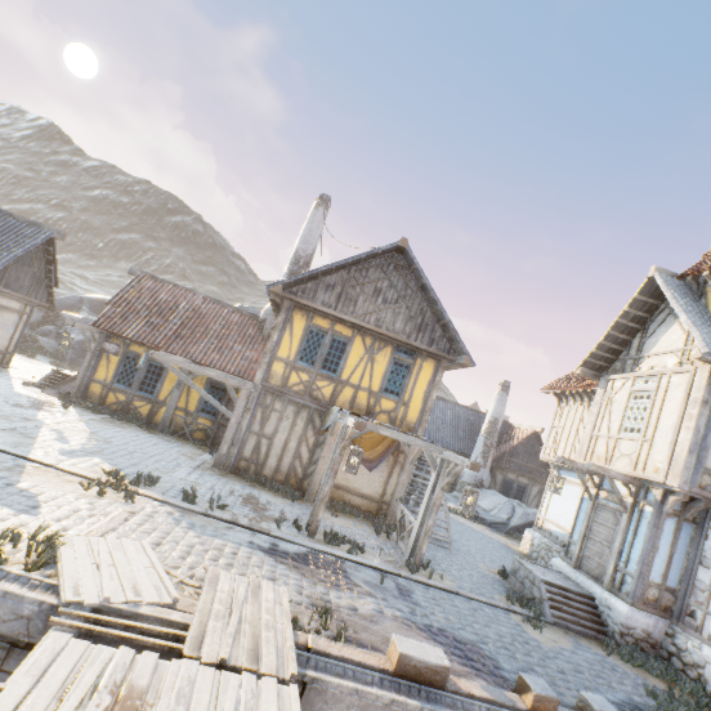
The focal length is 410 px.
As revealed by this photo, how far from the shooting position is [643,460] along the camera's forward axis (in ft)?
34.9

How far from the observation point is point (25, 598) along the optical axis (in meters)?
4.32

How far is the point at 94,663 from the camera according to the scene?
3.54 metres

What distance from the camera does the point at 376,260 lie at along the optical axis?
45.9 feet

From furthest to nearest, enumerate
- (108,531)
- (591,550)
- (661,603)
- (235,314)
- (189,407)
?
(235,314) → (189,407) → (591,550) → (661,603) → (108,531)

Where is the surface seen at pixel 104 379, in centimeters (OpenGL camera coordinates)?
(-952, -94, -1559)

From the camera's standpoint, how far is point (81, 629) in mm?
3981

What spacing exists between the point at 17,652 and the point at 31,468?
4.53m

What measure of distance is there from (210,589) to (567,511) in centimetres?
1473

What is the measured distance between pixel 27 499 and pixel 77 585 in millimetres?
3100

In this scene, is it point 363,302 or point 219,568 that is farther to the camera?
point 363,302

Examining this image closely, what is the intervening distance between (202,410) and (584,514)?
1368 cm

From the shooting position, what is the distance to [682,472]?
372 inches

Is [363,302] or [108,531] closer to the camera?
[108,531]

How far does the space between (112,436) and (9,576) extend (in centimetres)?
863

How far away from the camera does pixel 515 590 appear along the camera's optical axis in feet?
36.5

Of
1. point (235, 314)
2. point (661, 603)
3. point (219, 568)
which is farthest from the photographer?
point (235, 314)

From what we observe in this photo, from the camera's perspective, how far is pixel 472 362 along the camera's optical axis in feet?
44.0

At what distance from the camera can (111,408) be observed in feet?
50.7

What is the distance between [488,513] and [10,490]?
20380 millimetres

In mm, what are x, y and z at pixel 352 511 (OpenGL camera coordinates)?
(-111, -5072, -13064)

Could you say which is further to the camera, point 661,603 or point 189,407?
point 189,407

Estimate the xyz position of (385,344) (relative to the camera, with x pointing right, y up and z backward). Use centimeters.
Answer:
(102, 34, -1400)
